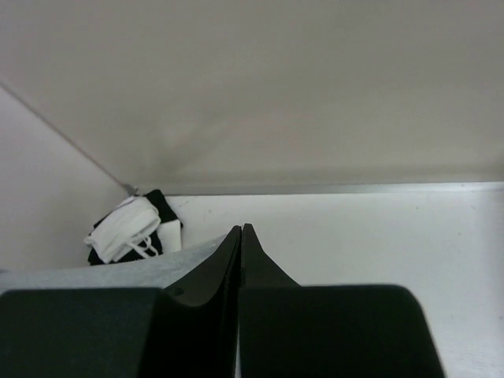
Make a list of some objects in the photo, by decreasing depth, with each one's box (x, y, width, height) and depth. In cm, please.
1. black cloth: [87, 189, 91, 76], 83.7 cm
2. white cloth: [84, 197, 77, 67], 72.4 cm

